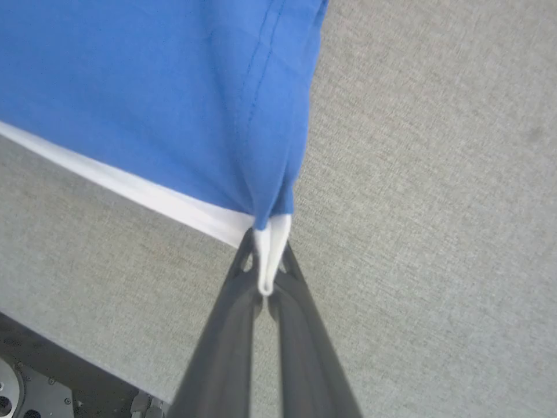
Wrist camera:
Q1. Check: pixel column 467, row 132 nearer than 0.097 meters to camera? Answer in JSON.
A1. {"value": false}

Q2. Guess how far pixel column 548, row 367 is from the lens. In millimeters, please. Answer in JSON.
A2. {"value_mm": 165}

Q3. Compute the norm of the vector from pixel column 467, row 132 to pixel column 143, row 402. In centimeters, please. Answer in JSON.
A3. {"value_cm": 22.9}

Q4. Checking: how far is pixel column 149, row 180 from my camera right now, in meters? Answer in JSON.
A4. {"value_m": 0.134}

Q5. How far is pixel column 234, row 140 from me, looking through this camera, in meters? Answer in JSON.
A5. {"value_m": 0.135}

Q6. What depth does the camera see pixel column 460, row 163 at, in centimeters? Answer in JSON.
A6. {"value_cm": 15.7}

